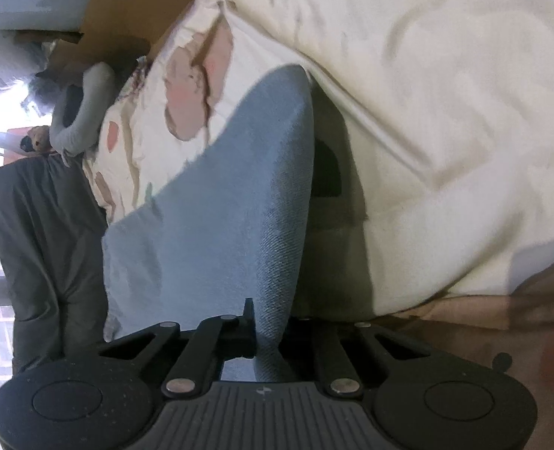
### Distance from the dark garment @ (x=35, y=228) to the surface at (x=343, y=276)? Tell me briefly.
approx 88.6 cm

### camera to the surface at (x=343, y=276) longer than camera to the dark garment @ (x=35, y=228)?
No.

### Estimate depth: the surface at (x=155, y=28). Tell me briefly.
It's 52.7 cm away.

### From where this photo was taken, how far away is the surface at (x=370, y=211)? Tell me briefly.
Somewhere near 15.3 cm.

